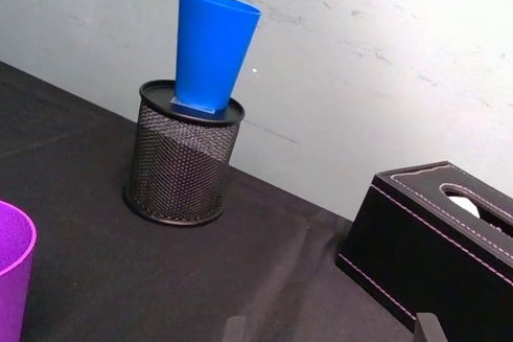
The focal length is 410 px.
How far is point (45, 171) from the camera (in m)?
0.354
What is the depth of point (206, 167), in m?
0.325
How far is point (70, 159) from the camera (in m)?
0.379
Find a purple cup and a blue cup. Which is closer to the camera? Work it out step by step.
Purple cup: at (1, 231), depth ≈ 19.2 cm
Blue cup: at (216, 23), depth ≈ 29.1 cm
Compare the depths: 19.2 < 29.1
Closer: purple cup
